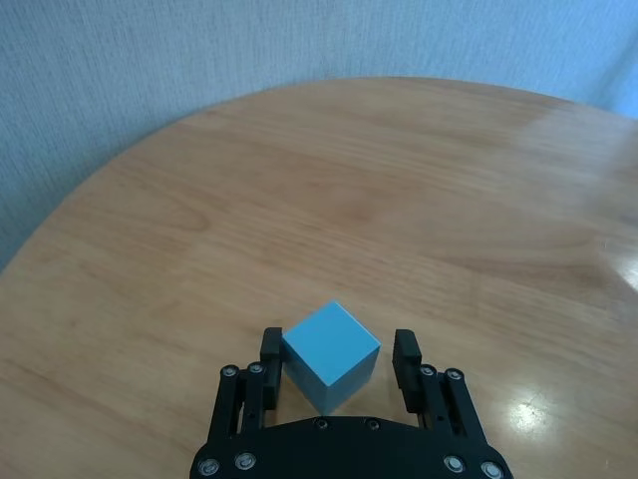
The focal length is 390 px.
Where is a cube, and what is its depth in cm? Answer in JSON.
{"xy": [331, 353], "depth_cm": 15.9}
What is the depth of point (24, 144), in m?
0.296
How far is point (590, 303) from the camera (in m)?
0.223
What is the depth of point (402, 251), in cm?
24.7
